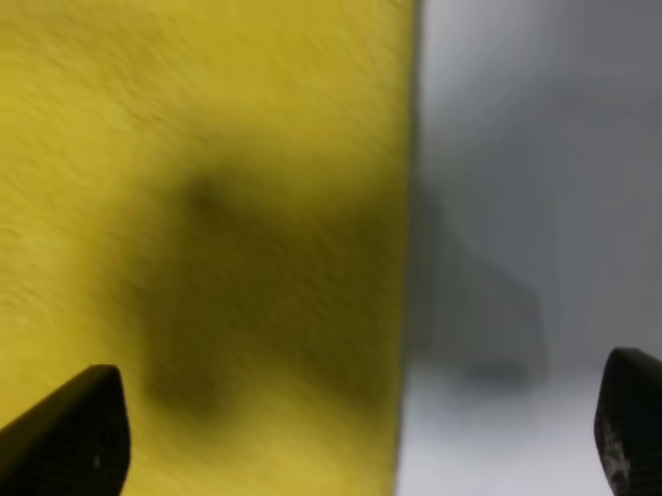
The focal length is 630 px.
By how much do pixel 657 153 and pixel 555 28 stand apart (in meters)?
0.03

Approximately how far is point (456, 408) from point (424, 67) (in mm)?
70

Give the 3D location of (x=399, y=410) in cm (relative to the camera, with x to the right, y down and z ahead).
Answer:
(1.4, 3.4, 13.4)

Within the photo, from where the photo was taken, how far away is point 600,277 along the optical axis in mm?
129

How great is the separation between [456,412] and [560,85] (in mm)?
70

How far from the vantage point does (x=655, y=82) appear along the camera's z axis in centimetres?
12.2

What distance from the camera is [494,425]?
13.5cm

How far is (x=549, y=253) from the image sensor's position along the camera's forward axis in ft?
0.42

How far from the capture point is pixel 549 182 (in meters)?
0.13

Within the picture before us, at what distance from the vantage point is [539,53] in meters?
0.12

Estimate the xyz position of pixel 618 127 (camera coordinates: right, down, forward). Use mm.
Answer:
(56, -23, 124)

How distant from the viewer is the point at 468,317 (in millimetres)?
132

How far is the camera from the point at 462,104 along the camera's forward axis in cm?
12.5

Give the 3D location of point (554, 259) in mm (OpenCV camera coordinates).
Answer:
(45, 2, 129)

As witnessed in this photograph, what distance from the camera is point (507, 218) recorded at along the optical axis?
0.13m

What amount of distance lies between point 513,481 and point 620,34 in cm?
9.3

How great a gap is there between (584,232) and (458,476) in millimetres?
58

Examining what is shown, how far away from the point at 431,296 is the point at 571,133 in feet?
0.14
